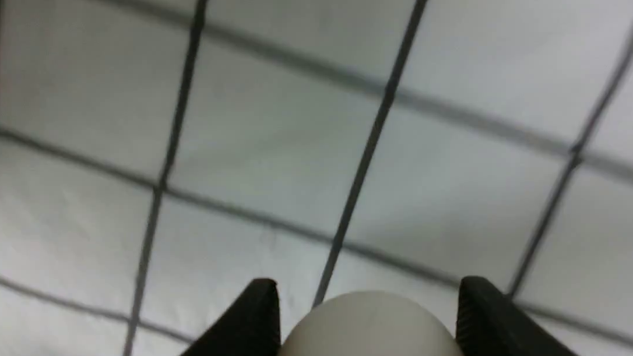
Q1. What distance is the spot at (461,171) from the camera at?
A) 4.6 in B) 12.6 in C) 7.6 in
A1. A

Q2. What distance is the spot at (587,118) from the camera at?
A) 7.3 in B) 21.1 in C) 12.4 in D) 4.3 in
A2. D

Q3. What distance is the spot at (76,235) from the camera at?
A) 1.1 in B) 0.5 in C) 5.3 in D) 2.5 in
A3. C

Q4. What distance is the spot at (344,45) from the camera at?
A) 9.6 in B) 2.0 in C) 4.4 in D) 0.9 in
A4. C

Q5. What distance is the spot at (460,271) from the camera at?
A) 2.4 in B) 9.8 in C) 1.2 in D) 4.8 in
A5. D

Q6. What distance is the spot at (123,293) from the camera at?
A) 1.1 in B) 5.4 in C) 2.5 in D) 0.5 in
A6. B

